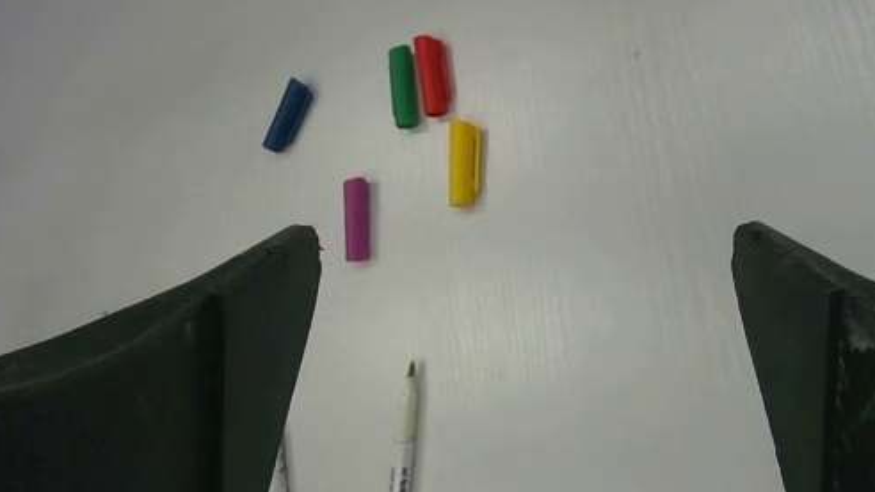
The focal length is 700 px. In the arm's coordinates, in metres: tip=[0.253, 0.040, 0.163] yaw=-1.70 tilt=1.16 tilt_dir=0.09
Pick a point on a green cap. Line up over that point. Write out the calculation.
Green cap: pixel (404, 93)
Spot straight below the gripper: (691, 274)
Offset right in the image ~ -0.136 m
Offset up in the image ~ 0.094 m
Image right, in the arm's axes = (cos(yaw), sin(yaw)) = (cos(-1.70), sin(-1.70)) = (-0.129, -0.992)
Image up, in the arm's axes = (-sin(yaw), cos(yaw)) = (0.992, -0.129)
Move = offset right * image right + offset up * image up = -0.136 * (-0.129, -0.992) + 0.094 * (0.992, -0.129) = (0.111, 0.123) m
New position = tip + move = (0.253, 0.040) + (0.111, 0.123) = (0.364, 0.163) m
Distance to move = sqrt(0.111**2 + 0.123**2) = 0.166 m
Lined up before moving (within 0.02 m)? 0.166 >= 0.02, so no
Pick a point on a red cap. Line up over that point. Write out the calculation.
Red cap: pixel (433, 64)
Spot straight below the gripper: (691, 274)
Offset right in the image ~ -0.120 m
Offset up in the image ~ 0.105 m
Image right, in the arm's axes = (cos(yaw), sin(yaw)) = (cos(-1.70), sin(-1.70)) = (-0.129, -0.992)
Image up, in the arm's axes = (-sin(yaw), cos(yaw)) = (0.992, -0.129)
Move = offset right * image right + offset up * image up = -0.120 * (-0.129, -0.992) + 0.105 * (0.992, -0.129) = (0.120, 0.105) m
New position = tip + move = (0.253, 0.040) + (0.120, 0.105) = (0.373, 0.145) m
Distance to move = sqrt(0.120**2 + 0.105**2) = 0.159 m
Lined up before moving (within 0.02 m)? 0.159 >= 0.02, so no
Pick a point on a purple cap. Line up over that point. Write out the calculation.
Purple cap: pixel (358, 190)
Spot straight below the gripper: (691, 274)
Offset right in the image ~ -0.163 m
Offset up in the image ~ 0.046 m
Image right, in the arm's axes = (cos(yaw), sin(yaw)) = (cos(-1.70), sin(-1.70)) = (-0.129, -0.992)
Image up, in the arm's axes = (-sin(yaw), cos(yaw)) = (0.992, -0.129)
Move = offset right * image right + offset up * image up = -0.163 * (-0.129, -0.992) + 0.046 * (0.992, -0.129) = (0.067, 0.156) m
New position = tip + move = (0.253, 0.040) + (0.067, 0.156) = (0.320, 0.196) m
Distance to move = sqrt(0.067**2 + 0.156**2) = 0.170 m
Lined up before moving (within 0.02 m)? 0.170 >= 0.02, so no
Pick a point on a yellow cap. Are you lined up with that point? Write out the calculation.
Yellow cap: pixel (465, 135)
Spot straight below the gripper: (691, 274)
Offset right in the image ~ -0.102 m
Offset up in the image ~ 0.067 m
Image right, in the arm's axes = (cos(yaw), sin(yaw)) = (cos(-1.70), sin(-1.70)) = (-0.129, -0.992)
Image up, in the arm's axes = (-sin(yaw), cos(yaw)) = (0.992, -0.129)
Move = offset right * image right + offset up * image up = -0.102 * (-0.129, -0.992) + 0.067 * (0.992, -0.129) = (0.080, 0.093) m
New position = tip + move = (0.253, 0.040) + (0.080, 0.093) = (0.333, 0.133) m
Distance to move = sqrt(0.080**2 + 0.093**2) = 0.123 m
Lined up (within 0.02 m)? 0.123 >= 0.02, so no
